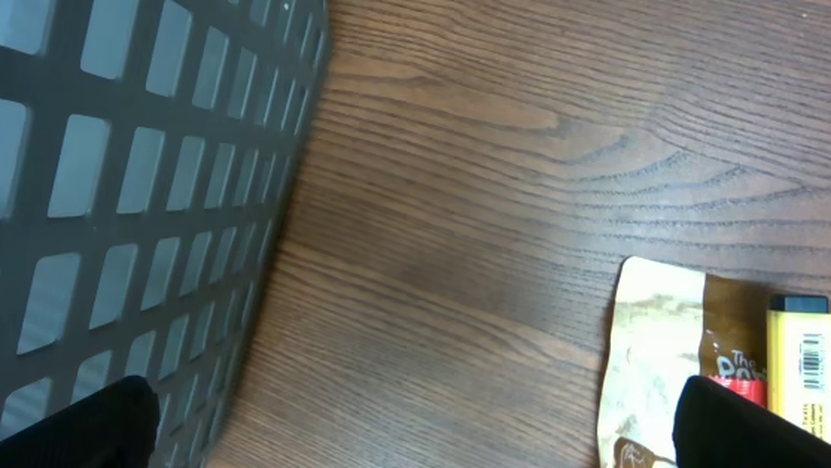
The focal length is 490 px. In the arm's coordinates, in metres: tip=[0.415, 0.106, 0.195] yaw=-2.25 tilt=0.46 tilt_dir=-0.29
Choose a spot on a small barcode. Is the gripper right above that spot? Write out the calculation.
Small barcode: at (812, 345)
Going straight down, the gripper lands at: (467, 280)
Offset right in the image: about 0.162 m
Offset up in the image: about -0.019 m
Image right, in the arm's axes = (cos(yaw), sin(yaw)) = (cos(-2.25), sin(-2.25)) = (-0.628, -0.778)
Image up, in the arm's axes = (-sin(yaw), cos(yaw)) = (0.778, -0.628)
Move = offset right * image right + offset up * image up = 0.162 * (-0.628, -0.778) + (-0.019) * (0.778, -0.628) = (-0.117, -0.114) m
Goal = tip + move = (0.415, 0.106) + (-0.117, -0.114) = (0.298, -0.008) m
Length of the move = sqrt((-0.117)^2 + (-0.114)^2) = 0.163 m
Lined up (within 0.02 m)? 0.163 >= 0.02, so no
